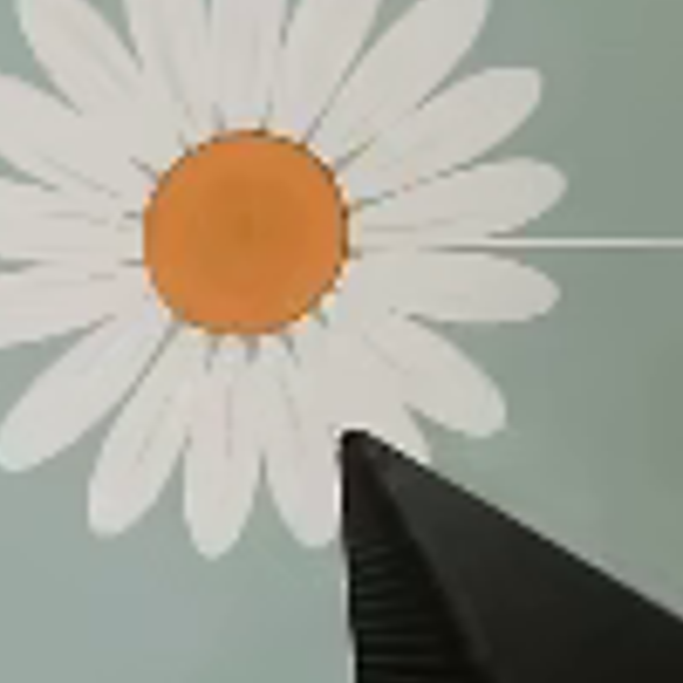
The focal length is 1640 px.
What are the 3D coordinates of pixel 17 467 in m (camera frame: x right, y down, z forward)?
(-0.059, 0.023, 0.299)

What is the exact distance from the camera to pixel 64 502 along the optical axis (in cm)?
30.3

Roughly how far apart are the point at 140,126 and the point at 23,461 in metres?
0.065

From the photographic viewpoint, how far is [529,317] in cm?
31.7

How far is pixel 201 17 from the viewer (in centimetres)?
28.7

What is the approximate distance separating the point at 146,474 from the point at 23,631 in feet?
0.124

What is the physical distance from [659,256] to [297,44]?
82 mm

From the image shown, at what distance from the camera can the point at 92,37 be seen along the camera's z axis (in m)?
0.283

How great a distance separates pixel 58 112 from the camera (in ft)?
0.933

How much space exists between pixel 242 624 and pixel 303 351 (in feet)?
0.180

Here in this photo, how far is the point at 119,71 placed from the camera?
285mm

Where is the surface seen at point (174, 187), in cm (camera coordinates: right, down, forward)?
(-3.0, -2.8, 29.3)

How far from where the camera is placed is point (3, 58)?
28.0 cm

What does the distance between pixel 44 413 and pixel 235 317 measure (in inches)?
1.54

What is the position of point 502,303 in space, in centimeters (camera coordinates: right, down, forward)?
(3.0, -0.7, 31.5)

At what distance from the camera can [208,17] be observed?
0.287 meters

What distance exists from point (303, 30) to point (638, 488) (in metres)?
0.113

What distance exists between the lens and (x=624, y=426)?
32.8 cm
